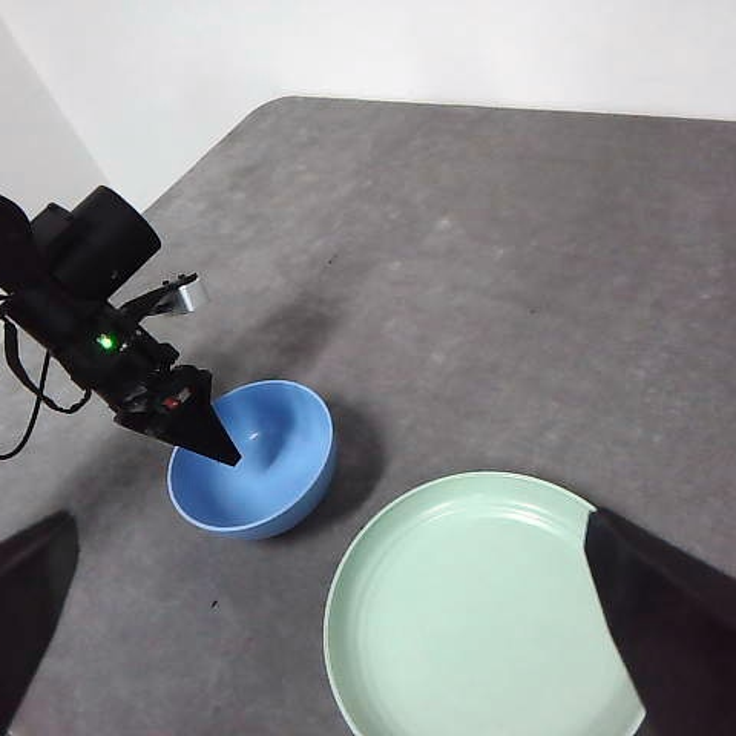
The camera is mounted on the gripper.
What depth does the camera see the green plate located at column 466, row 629 at in centimeters? Reply in plain English. Approximately 43.4 cm.
alignment move for the green plate in centimeters? Reply in plain English. Move 8.4 cm right and 23.9 cm down.
